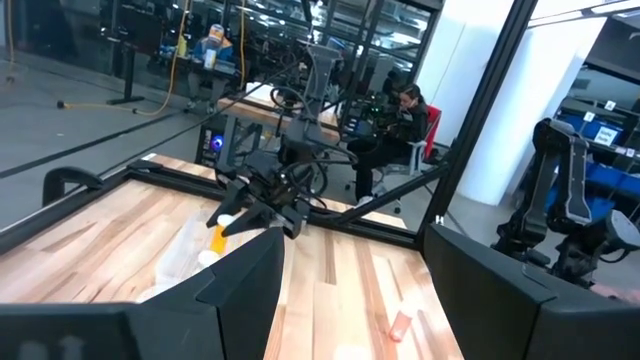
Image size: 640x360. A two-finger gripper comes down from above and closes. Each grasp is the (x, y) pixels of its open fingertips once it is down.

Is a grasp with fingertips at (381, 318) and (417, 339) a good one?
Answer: Yes

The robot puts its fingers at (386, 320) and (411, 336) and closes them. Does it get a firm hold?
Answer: Yes

